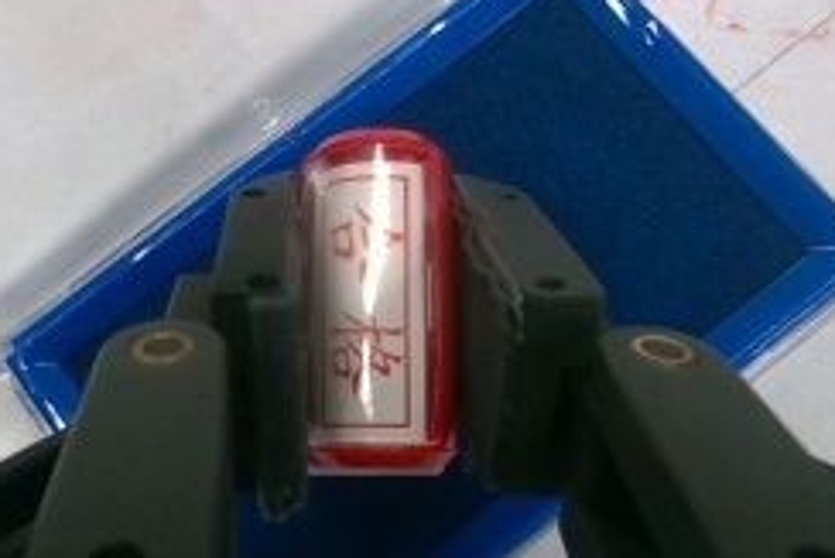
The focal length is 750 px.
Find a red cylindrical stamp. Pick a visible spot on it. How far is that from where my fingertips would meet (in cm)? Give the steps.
Where the fingertips would meet: pixel (354, 279), depth ~ 10.8 cm
Red cylindrical stamp: pixel (374, 172), depth ~ 10.4 cm
Forward = object depth - fingertip depth = 10.4 - 10.8 = -0.4 cm
Right of the fingertips ~ 0.3 cm
Down from the fingertips ~ -1.5 cm
Distance = sqrt(forward**2 + right**2 + down**2) = sqrt((-0.4)**2 + 0.3**2 + (-1.5)**2) = 1.6 cm
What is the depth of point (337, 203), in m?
0.105
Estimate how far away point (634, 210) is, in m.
0.131
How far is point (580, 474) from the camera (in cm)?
8.4
